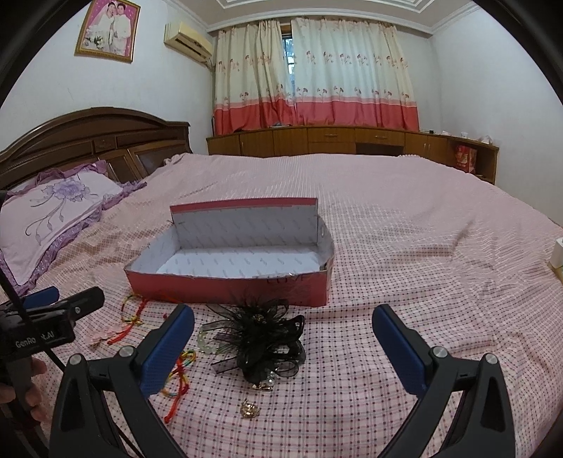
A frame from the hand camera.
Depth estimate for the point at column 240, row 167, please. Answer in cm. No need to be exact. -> Somewhere near 109 cm.
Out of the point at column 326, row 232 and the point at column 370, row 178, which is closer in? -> It's the point at column 326, row 232.
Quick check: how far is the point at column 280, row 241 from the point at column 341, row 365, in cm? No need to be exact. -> About 25 cm apart.
